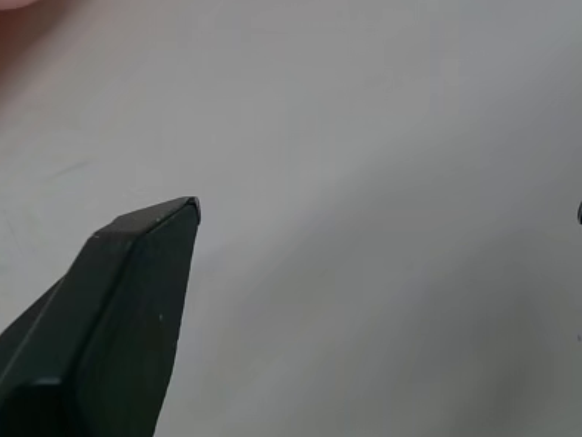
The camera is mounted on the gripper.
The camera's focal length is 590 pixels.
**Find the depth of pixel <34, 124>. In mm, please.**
About 177 mm.

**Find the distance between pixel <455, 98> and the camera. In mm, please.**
About 164 mm.

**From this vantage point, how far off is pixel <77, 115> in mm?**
About 176 mm.

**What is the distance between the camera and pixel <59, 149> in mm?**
About 173 mm.

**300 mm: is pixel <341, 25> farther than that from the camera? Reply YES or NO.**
NO.

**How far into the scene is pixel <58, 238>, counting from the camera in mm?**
About 165 mm.

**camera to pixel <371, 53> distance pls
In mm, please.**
About 172 mm.

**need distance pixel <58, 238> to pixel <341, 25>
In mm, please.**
About 103 mm.

